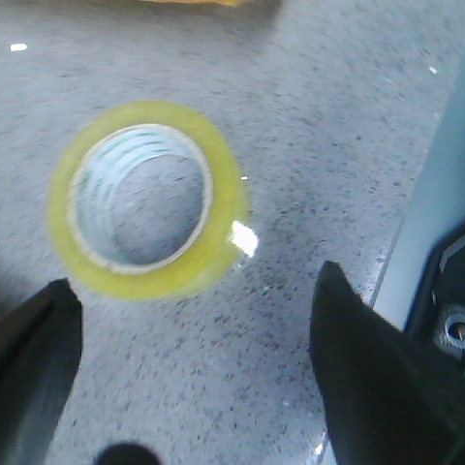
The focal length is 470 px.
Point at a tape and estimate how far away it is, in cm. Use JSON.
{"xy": [139, 131], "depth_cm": 26.6}
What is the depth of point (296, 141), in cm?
28.9
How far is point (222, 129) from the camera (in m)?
0.302
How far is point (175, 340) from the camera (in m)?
0.285
